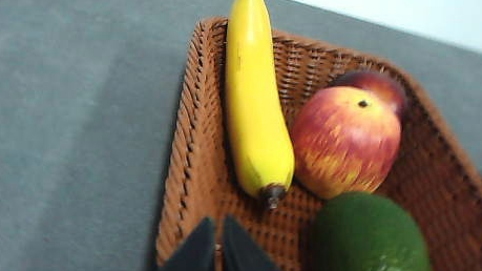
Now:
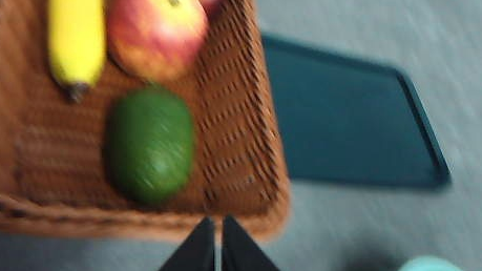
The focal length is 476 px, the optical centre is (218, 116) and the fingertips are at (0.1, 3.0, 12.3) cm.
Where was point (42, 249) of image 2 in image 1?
out of view
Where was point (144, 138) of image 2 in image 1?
[367, 240]
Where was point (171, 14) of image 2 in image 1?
[363, 114]
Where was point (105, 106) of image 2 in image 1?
[298, 227]
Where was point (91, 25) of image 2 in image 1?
[279, 131]
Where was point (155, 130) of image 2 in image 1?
[379, 230]
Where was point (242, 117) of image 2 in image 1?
[469, 236]
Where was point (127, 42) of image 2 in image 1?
[317, 150]
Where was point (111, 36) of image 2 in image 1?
[297, 147]
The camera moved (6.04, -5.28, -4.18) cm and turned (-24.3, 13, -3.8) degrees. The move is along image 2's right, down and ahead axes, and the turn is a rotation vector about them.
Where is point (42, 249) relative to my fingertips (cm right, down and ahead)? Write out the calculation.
Same point in image 1: out of view, so can't triangulate
Estimated depth ≈ 28.3 cm
Right of the camera = (x − centre x) × depth / focal length = (42 − 218) × 28.3 / 476 = -10.5 cm
Down from the camera = (y − centre y) × depth / focal length = (249 − 116) × 28.3 / 476 = 7.9 cm
From the fingertips = (right, down, depth) − fingertips = (-10.5, 7.9, 28.3) − (0.1, 3.0, 12.3) = (-10.6, 4.9, 16.0) cm
Between the fingers? no
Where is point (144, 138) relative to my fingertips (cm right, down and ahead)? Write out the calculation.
Same point in image 1: (367, 240)
Lens distortion: small
With the camera's turn undone = (367, 240) rotated by (24.3, -13, 3.8) degrees = (250, 39)
Shift in x = 250 − 144 = 106 px
Pixels from centre = 250 − 218 = 32 px
Depth = (focal length × move right − pixels from centre × move ahead) / shift = (476 × 6.04 − 32 × (-4.18)) / 106 = (2875.04 − (-133.76)) / 106 = 3008.8 / 106 = 28.4 cm
Right of the camera = (x − centre x) × depth / focal length = (144 − 218) × 28.4 / 476 = -4.4 cm
Down from the camera = (y − centre y) × depth / focal length = (138 − 116) × 28.4 / 476 = 1.3 cm
From the fingertips = (right, down, depth) − fingertips = (-4.4, 1.3, 28.4) − (0.1, 3.0, 12.3) = (-4.5, -1.7, 16.1) cm
Between the fingers? no
